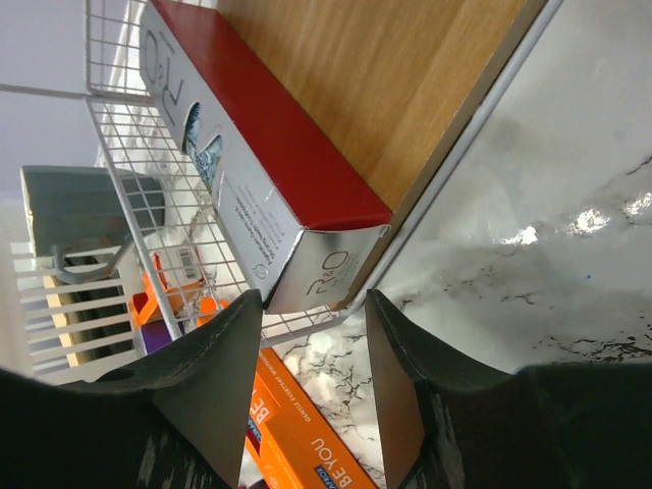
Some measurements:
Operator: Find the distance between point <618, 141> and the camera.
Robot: Maybe 10.6 cm.
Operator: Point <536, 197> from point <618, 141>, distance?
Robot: They're about 2.6 cm apart.
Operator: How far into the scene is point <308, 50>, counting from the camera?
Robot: Its depth is about 17.9 cm.
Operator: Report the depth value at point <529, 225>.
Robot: Roughly 12.7 cm from the viewpoint.
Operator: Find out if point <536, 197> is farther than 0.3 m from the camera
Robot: no
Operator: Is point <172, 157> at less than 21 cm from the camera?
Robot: no
